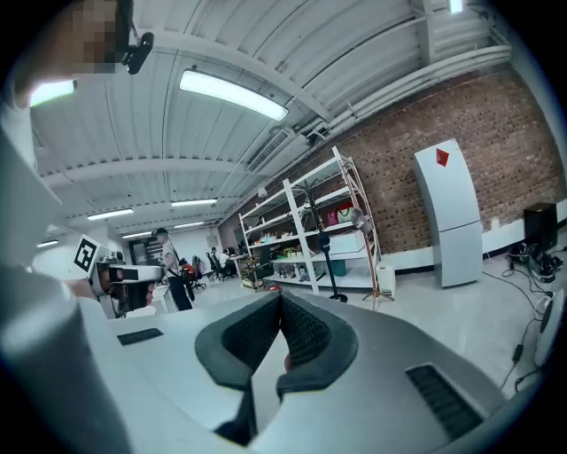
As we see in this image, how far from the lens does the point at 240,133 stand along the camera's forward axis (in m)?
2.043

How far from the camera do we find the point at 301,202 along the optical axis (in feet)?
9.718

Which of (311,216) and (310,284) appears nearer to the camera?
(310,284)

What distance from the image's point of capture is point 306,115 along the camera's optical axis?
1.955 meters

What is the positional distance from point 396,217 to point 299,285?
215.8cm

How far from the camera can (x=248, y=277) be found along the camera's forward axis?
2.622 metres

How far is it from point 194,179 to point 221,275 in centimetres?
407.6

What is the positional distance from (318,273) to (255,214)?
237.5 cm

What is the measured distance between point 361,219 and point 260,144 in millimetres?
2371

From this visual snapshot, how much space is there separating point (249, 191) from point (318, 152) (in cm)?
293.6

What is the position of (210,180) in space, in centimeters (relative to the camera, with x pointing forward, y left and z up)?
(327.9, 182.0, 112.8)

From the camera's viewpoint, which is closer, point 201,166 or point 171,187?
point 201,166

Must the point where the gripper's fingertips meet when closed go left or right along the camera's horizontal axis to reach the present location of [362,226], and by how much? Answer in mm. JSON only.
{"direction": "right", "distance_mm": 852}

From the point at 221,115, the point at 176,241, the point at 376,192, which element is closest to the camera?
the point at 221,115

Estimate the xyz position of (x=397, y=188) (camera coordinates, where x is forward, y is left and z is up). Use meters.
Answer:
(1.588, -1.786, 0.513)

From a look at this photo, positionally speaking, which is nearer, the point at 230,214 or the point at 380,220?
the point at 380,220

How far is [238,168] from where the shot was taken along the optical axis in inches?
113.10

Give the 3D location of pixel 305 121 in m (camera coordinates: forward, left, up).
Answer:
(2.086, -0.492, 1.861)

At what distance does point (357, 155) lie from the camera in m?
1.950

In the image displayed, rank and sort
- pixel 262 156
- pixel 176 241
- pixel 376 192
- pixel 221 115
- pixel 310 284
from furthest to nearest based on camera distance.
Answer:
pixel 176 241, pixel 262 156, pixel 310 284, pixel 376 192, pixel 221 115

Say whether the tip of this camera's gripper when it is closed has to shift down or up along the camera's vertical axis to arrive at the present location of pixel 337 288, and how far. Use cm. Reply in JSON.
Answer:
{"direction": "down", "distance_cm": 105.3}

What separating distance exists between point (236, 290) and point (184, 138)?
3.611m

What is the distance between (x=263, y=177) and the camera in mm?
4044

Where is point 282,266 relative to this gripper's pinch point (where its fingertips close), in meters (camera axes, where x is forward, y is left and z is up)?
(3.322, -0.105, -1.106)

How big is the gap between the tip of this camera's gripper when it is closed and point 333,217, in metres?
1.966

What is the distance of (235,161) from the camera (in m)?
2.838

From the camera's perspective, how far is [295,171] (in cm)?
299.3
